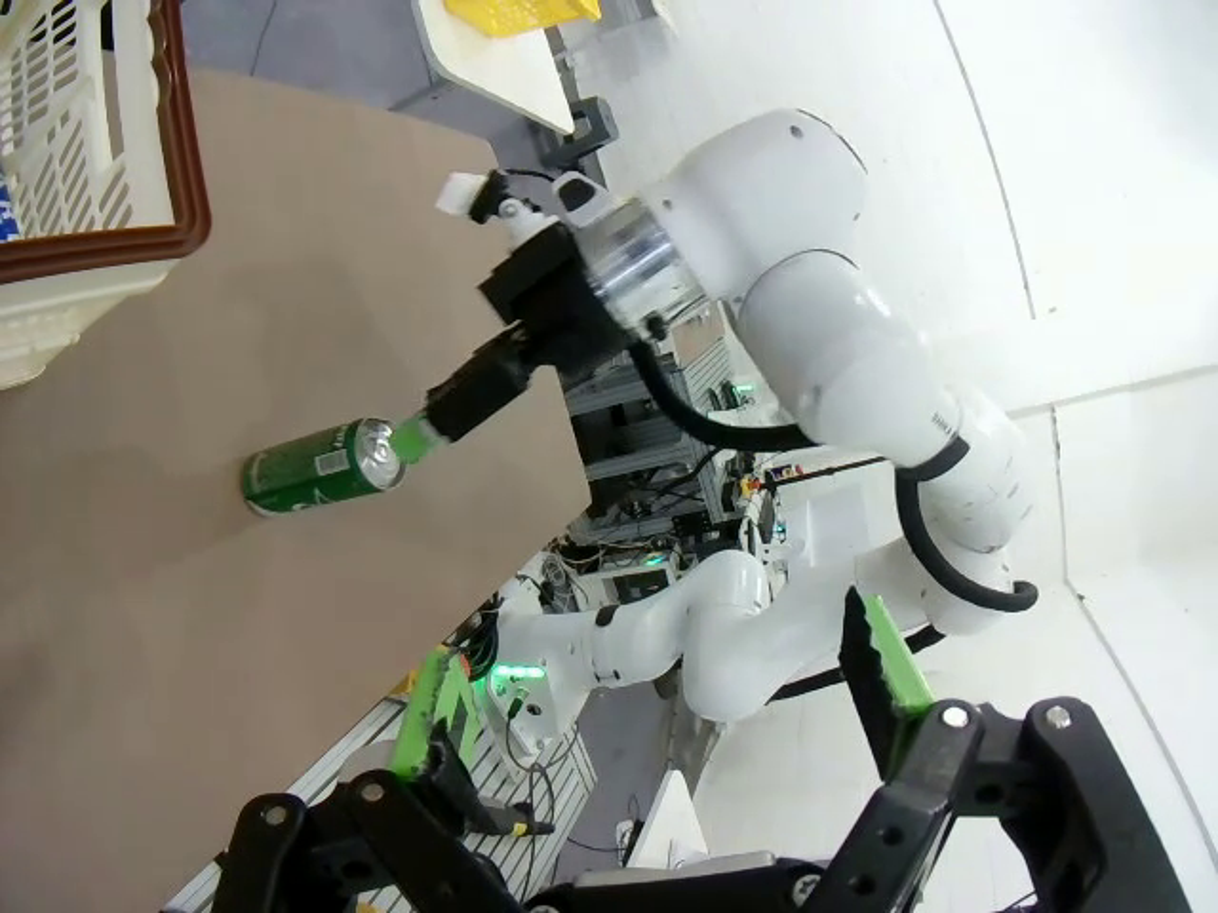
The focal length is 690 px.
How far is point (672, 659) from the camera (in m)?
0.898
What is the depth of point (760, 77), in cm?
374.8
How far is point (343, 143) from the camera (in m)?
0.652
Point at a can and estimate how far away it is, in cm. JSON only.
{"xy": [316, 472], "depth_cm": 44.8}
